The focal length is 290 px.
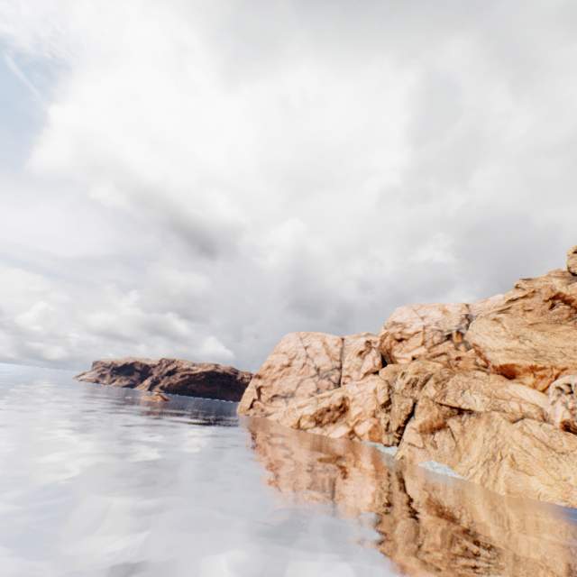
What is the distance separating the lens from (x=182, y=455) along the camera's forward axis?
2770 cm

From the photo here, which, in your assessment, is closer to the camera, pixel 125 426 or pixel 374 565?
pixel 374 565

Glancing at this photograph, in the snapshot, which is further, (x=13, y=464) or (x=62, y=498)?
(x=13, y=464)

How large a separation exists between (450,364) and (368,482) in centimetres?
3574

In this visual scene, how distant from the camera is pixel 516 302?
45531 mm

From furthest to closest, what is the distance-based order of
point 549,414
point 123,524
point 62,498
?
point 549,414
point 62,498
point 123,524

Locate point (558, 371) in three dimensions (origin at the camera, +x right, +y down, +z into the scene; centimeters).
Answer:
(3595, 1110, 3841)

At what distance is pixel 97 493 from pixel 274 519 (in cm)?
1051

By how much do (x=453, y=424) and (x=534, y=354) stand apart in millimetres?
15277

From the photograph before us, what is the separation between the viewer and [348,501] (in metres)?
20.8

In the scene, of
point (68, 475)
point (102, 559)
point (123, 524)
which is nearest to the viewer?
point (102, 559)

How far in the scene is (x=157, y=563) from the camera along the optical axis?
11.3 m

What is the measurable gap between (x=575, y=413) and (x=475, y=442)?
11.2 meters

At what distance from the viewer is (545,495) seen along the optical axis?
92.1 feet

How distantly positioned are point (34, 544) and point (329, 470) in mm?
24192

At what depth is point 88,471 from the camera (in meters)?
20.5

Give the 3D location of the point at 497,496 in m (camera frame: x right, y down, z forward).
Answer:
(19.79, 19.71, 27.36)

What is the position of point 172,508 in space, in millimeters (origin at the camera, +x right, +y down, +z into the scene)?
(-6507, 12380, 16203)

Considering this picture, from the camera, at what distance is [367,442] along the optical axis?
51031mm

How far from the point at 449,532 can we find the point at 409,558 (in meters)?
5.79

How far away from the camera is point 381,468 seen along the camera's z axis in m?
32.9

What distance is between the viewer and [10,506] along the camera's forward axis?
1430 centimetres

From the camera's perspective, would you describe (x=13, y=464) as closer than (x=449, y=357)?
Yes
